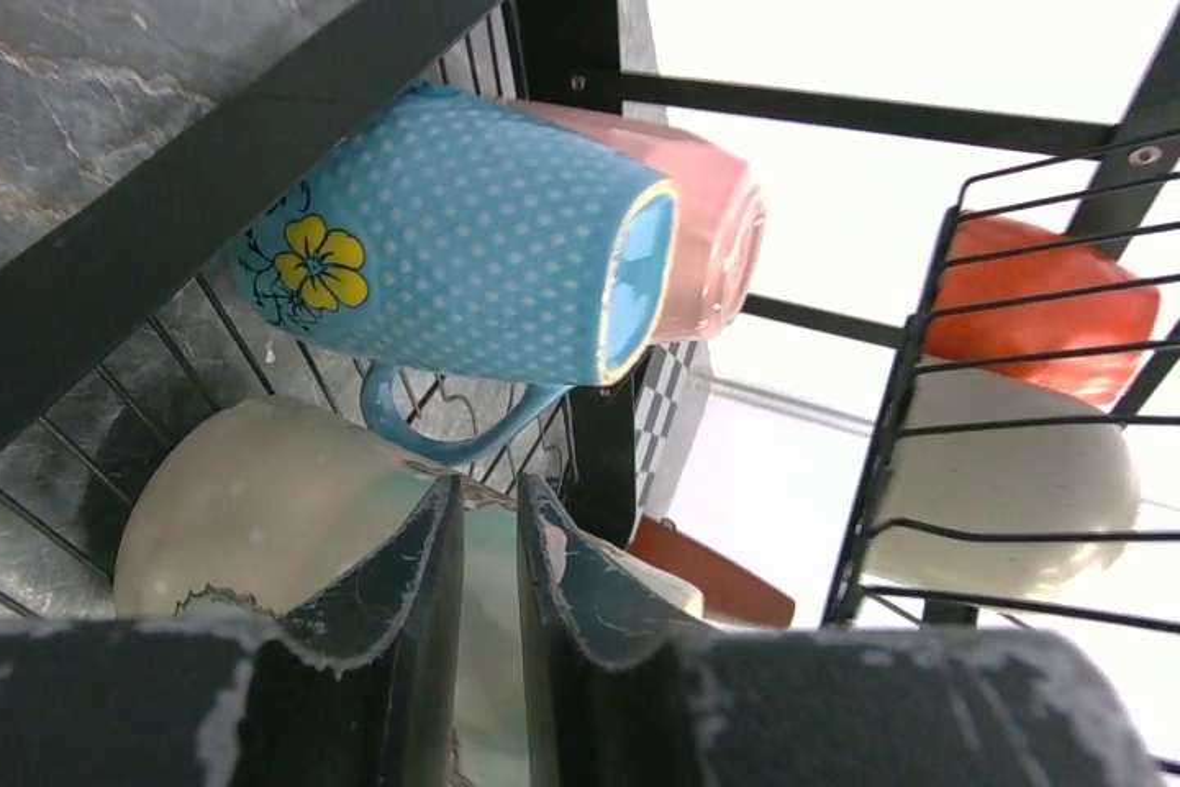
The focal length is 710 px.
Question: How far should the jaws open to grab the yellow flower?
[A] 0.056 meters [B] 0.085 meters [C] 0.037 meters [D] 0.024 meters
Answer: D

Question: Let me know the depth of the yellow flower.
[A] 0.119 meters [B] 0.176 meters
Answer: B

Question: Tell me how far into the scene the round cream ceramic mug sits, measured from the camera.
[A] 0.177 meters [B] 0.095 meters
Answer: A

